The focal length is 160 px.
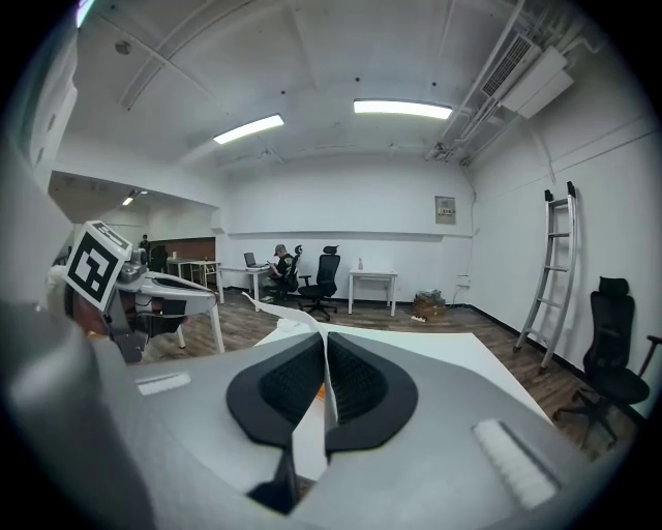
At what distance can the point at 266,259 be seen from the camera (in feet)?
10.62

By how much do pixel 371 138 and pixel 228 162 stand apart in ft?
9.95

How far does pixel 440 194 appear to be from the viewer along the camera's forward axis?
2.37 m

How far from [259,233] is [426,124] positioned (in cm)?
372.6

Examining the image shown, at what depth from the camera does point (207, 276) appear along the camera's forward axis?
3557 mm

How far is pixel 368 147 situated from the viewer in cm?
242.8

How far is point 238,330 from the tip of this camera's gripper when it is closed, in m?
2.24

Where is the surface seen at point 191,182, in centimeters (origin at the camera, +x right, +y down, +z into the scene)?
(-268.0, -146.6, 225.3)

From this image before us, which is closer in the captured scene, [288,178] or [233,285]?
[288,178]

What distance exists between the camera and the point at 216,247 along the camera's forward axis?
3383mm

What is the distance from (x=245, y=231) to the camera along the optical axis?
3.23 metres

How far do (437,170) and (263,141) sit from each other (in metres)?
3.22

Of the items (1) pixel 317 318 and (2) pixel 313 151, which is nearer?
(1) pixel 317 318

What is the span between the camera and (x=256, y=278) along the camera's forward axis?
2377 mm

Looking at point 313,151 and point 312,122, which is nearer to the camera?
point 312,122

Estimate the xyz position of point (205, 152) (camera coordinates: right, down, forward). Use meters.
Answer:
(-2.579, -2.183, 2.331)

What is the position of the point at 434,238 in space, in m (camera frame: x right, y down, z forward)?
(1.881, -0.354, 2.487)

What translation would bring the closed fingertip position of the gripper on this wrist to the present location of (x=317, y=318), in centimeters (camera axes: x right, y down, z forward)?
(-19.3, 85.9, 216.9)

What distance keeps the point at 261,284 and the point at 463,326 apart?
343.9 centimetres

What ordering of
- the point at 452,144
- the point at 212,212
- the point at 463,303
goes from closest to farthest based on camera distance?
1. the point at 452,144
2. the point at 463,303
3. the point at 212,212

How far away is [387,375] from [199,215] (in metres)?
4.98

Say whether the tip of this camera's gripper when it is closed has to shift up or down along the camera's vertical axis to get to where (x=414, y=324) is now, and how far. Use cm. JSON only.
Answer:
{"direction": "down", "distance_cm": 90.8}

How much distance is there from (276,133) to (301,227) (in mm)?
1784

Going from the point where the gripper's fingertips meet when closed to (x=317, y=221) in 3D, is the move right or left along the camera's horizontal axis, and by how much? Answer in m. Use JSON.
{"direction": "left", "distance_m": 0.241}

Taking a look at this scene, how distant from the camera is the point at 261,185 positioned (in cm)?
306.0

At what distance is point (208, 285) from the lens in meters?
3.51

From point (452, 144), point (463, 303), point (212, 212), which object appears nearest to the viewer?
point (452, 144)
